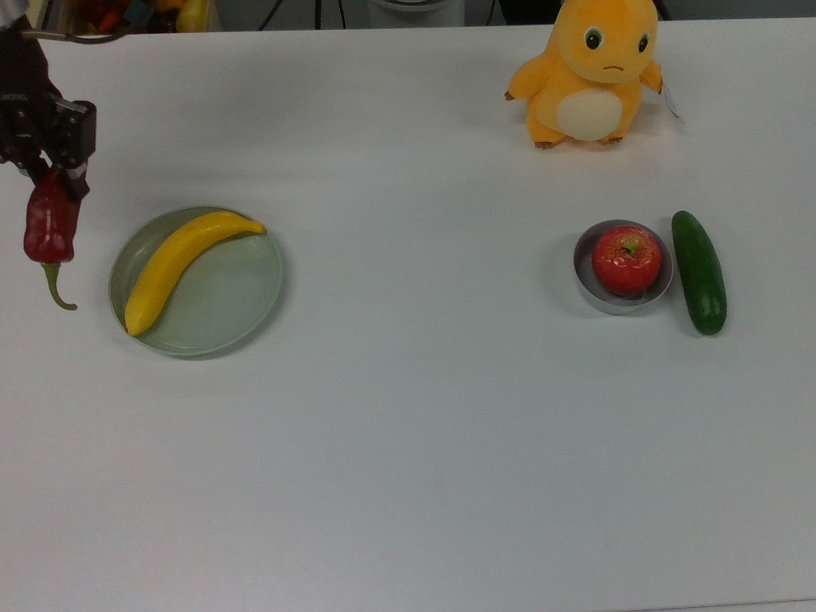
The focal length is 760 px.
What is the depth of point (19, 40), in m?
0.65
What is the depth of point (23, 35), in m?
0.64
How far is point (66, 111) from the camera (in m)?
0.68
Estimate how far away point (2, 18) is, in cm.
61.1
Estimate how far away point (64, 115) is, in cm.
68.4
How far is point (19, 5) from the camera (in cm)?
62.3
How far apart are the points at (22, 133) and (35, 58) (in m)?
0.08
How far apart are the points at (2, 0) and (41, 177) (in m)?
0.19
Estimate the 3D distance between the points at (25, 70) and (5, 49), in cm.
2.3
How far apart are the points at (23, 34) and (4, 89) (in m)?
0.05
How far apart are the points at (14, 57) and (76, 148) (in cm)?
9.1
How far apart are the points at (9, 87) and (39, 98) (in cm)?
2.6
